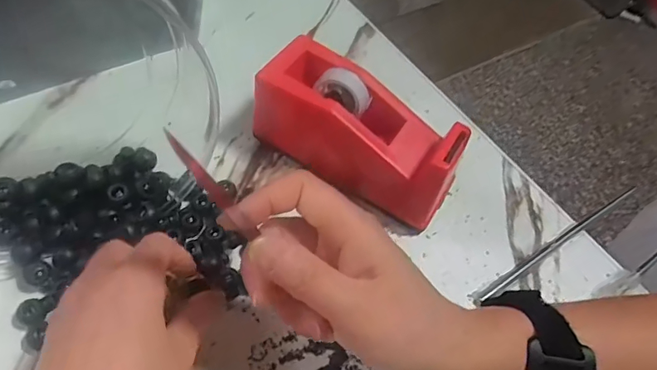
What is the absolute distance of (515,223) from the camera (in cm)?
37.4

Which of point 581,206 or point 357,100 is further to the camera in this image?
point 581,206

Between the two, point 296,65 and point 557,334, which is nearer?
point 557,334

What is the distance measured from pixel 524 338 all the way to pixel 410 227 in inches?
5.08

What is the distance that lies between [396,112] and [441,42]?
128.4cm

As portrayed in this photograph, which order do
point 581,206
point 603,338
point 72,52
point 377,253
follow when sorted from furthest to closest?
1. point 581,206
2. point 72,52
3. point 603,338
4. point 377,253

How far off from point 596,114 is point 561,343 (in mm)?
1335

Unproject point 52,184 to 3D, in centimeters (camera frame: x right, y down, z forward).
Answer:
(-16.9, 0.0, 30.2)

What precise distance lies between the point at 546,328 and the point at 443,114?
218 mm

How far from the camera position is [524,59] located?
144.4 cm

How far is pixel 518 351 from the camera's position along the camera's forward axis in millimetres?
236

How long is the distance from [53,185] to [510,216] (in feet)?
1.037

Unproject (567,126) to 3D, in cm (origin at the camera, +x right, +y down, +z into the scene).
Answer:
(66.2, -16.2, 136.7)

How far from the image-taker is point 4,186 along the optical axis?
0.289 meters

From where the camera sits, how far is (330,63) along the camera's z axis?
0.348 metres

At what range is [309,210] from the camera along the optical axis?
0.765 ft

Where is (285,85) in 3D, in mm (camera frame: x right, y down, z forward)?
(-29, -67, 332)

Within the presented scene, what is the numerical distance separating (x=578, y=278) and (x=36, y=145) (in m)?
0.403

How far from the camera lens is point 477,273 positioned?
0.346 meters

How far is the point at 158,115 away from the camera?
1.241 ft

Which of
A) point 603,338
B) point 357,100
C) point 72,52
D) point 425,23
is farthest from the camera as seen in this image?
point 425,23

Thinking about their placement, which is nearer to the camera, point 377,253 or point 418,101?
point 377,253

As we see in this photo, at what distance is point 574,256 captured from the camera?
363mm
